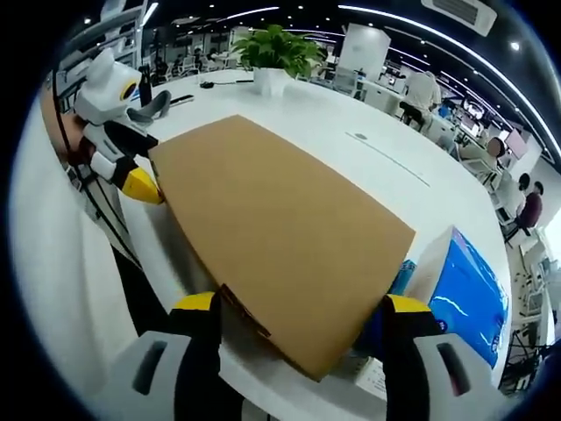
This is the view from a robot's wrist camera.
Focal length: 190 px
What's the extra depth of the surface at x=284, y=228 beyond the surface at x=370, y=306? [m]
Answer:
Around 0.029 m, I think.
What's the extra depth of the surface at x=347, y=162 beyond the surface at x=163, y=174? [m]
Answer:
Around 0.233 m, I think.
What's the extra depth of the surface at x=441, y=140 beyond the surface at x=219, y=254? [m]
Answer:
Around 1.847 m, I think.
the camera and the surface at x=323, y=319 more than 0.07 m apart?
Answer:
yes
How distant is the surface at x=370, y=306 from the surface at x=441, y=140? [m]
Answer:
3.056 m
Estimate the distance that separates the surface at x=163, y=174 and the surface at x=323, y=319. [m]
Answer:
Looks like 0.193 m.
